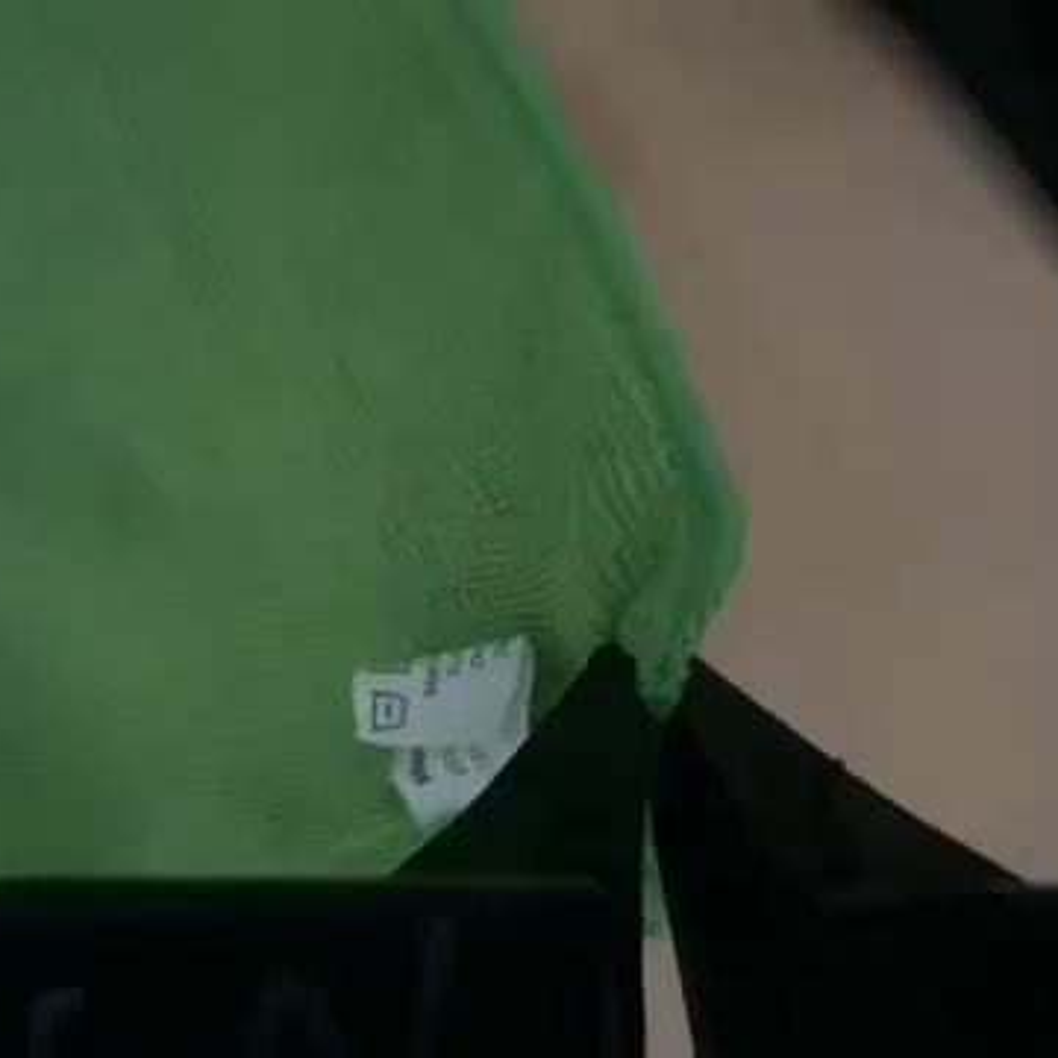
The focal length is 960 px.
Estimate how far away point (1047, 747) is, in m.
0.170
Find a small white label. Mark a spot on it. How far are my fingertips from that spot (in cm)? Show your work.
Where the fingertips would meet: at (660, 705), depth ≈ 11.0 cm
Small white label: at (451, 700), depth ≈ 12.2 cm
Ahead = object depth − fingertip depth = 12.2 − 11.0 = 1.2 cm
Right of the fingertips ≈ -2.6 cm
Down from the fingertips ≈ 0.2 cm
Straight-line distance = √(ahead² + right² + down²) = √(1.2² + (-2.6)² + 0.2²) = 2.9 cm
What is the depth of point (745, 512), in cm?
16.0
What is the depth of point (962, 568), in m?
0.169
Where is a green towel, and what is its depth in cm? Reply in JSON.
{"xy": [163, 409], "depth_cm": 13.0}
